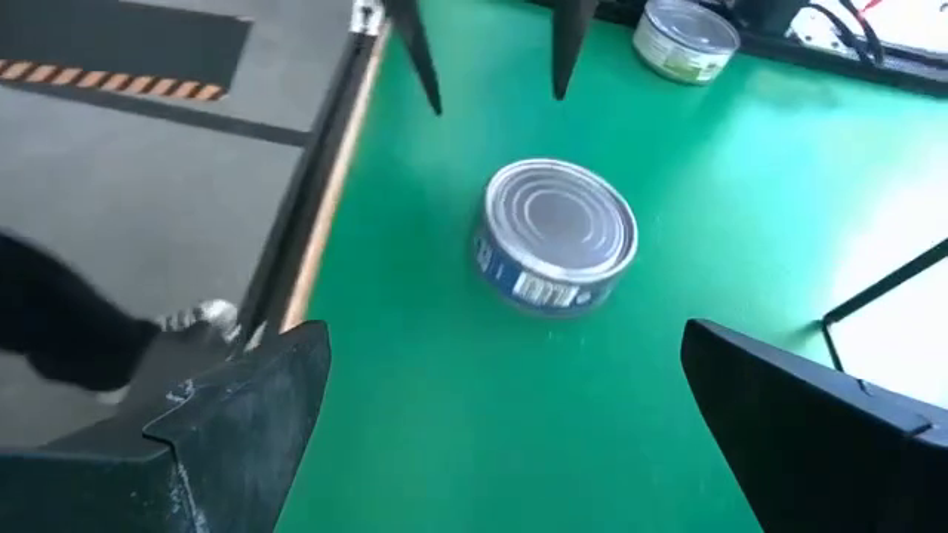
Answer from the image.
The blue-labelled tin — how wide is it in reality? 7.5 cm
Estimate depth: the blue-labelled tin. 23.7 cm
